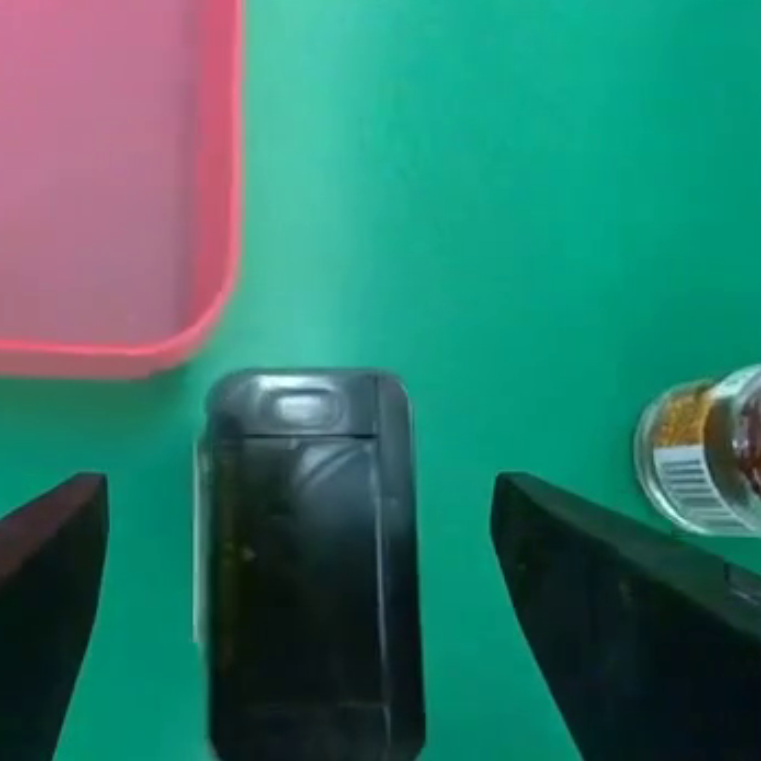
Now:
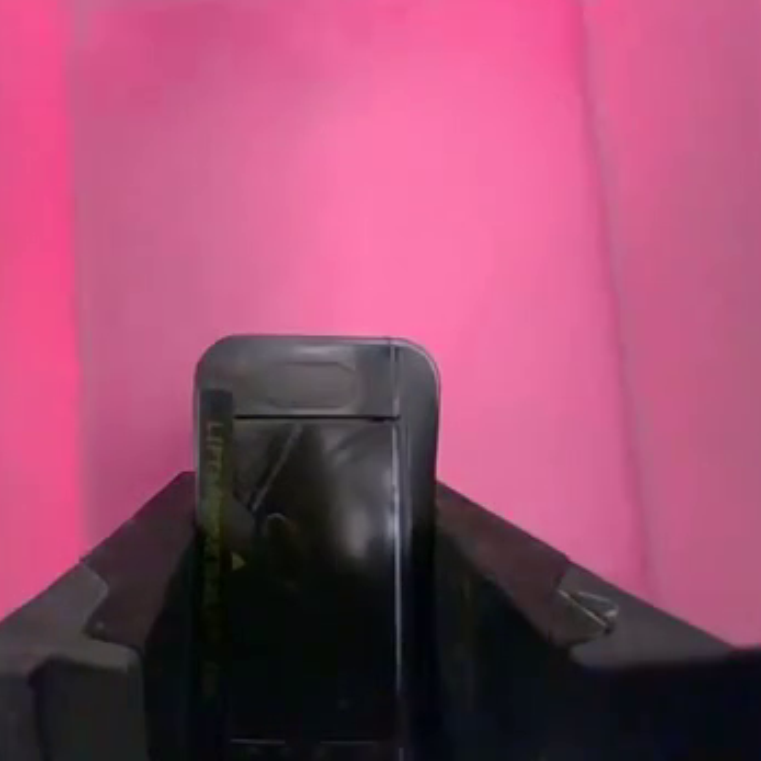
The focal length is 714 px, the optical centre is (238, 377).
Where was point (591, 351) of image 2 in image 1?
[157, 35]
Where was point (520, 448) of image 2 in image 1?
[64, 119]
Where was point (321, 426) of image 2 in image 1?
moved
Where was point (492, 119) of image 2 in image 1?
out of view
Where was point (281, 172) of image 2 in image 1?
out of view
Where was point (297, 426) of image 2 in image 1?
moved
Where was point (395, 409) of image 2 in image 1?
moved
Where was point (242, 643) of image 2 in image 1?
moved
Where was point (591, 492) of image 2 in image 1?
[133, 171]
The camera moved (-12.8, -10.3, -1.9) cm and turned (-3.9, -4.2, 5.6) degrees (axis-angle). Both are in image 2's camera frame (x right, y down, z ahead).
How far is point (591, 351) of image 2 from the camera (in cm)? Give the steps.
Match in image 1: (157, 35)
Lens distortion: small
Without the rotation = (157, 35) rotated by (3.9, 4.2, -5.6) degrees = (171, -17)
Shift in x = 171 − 591 = -420 px
Pixels from centre = 171 − 238 = -67 px
Depth = (focal length × move right − pixels from centre × move ahead) ÷ shift = (714 × (-12.8) − (-67) × (-1.9)) ÷ (-420) = (-9139.2 − 127.3) ÷ (-420) = -9266.5 ÷ (-420) = 22.1 cm
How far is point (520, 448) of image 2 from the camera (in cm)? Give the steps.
Match in image 1: (64, 119)
Lens distortion: small
Without the rotation = (64, 119) rotated by (3.9, 4.2, -5.6) degrees = (88, 84)
Shift in x = 88 − 520 = -432 px
Pixels from centre = 88 − 238 = -150 px
Depth = (focal length × move right − pixels from centre × move ahead) ÷ shift = (714 × (-12.8) − (-150) × (-1.9)) ÷ (-432) = (-9139.2 − 285) ÷ (-432) = -9424.2 ÷ (-432) = 21.8 cm
